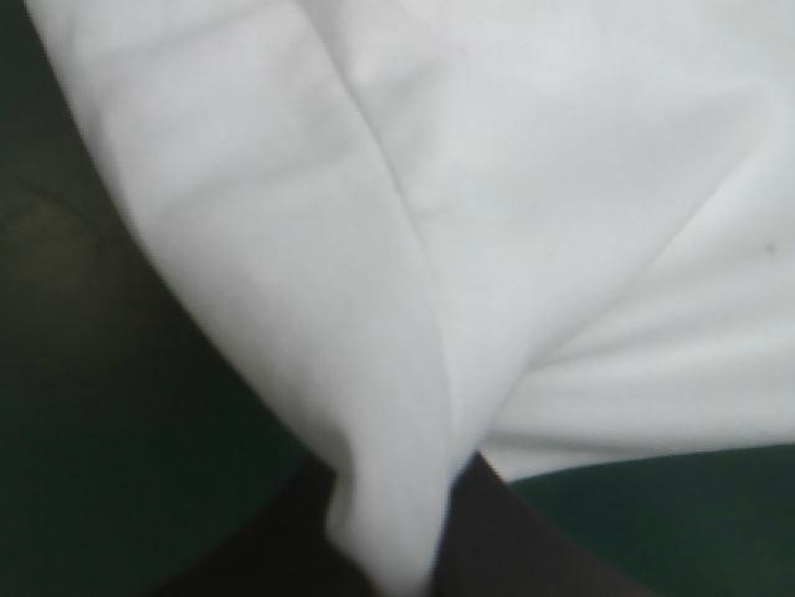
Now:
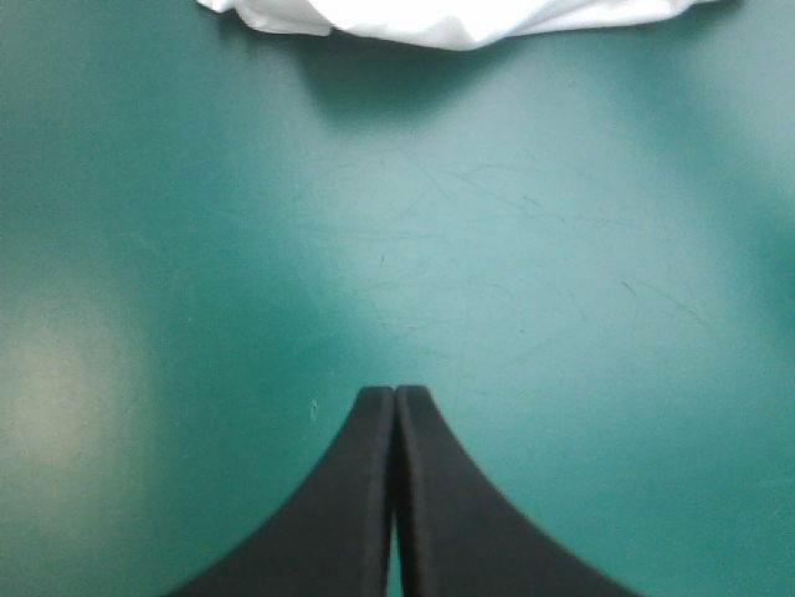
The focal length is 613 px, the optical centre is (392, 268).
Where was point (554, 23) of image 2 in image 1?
out of view
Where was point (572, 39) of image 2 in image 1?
out of view
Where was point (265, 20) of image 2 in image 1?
out of view
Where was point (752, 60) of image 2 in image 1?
out of view
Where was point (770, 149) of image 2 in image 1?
out of view
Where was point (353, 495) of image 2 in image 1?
on the gripper
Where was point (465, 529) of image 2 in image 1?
on the gripper
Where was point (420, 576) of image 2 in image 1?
on the gripper
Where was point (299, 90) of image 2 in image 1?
out of view
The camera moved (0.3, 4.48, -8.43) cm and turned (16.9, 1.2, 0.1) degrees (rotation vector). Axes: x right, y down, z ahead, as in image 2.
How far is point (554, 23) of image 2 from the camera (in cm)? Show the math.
Match in image 1: out of view, so can't triangulate
Depth ≈ 28.4 cm
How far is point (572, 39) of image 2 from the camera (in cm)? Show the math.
Match in image 1: out of view, so can't triangulate
Depth ≈ 28.7 cm
